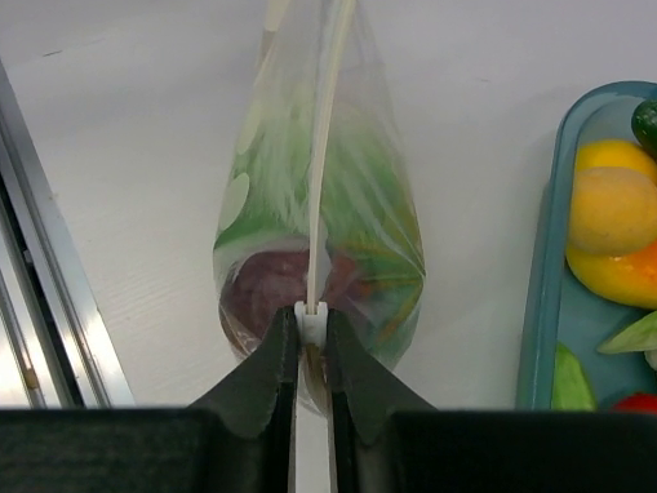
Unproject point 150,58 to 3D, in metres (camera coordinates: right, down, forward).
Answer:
(-0.160, -0.169, 0.451)

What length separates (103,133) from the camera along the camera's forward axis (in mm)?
420

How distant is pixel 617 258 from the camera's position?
0.367 metres

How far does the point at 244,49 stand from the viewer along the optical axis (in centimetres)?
46.6

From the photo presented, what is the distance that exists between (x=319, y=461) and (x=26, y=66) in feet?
1.348

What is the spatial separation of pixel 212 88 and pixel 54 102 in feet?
0.438

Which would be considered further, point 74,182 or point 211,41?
point 211,41

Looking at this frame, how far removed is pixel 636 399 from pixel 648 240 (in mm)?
114

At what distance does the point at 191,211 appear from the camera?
0.403 metres

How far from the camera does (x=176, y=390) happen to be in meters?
0.354

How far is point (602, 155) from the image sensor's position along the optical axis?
38.8 centimetres

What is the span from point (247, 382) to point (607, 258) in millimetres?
352

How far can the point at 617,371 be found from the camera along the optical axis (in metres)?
0.391

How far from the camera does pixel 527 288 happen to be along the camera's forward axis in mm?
412

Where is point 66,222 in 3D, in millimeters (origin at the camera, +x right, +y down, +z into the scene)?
(-205, -19, 389)

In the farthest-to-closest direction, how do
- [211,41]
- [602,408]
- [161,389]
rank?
[211,41]
[602,408]
[161,389]

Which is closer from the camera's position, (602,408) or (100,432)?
(100,432)

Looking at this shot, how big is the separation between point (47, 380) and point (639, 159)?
0.464 metres

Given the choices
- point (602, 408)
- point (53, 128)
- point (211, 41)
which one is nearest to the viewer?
point (602, 408)

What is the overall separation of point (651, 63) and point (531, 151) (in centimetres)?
18.2

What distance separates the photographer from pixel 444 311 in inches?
15.64

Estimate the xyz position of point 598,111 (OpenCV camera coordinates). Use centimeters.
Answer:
(20.3, -10.2, 38.4)

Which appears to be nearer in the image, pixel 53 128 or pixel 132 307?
pixel 132 307
